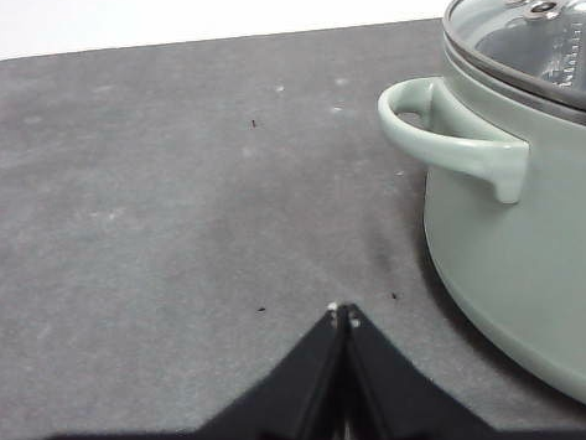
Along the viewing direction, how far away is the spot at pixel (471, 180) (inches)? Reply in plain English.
Looking through the camera, the spot at pixel (471, 180) is about 8.8 inches away.
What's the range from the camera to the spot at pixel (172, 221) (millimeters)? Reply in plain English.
The spot at pixel (172, 221) is at a depth of 390 millimeters.
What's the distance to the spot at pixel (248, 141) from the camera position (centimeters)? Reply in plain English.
Relative to the camera, the spot at pixel (248, 141) sits at a depth of 48.2 centimeters.
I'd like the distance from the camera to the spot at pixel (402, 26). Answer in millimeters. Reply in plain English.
Measured from the camera, the spot at pixel (402, 26) is 727 millimeters away.
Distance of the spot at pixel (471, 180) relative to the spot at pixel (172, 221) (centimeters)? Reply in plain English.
The real-world distance between the spot at pixel (172, 221) and the spot at pixel (471, 180) is approximately 22.7 centimeters.
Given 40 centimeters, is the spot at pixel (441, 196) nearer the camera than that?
yep
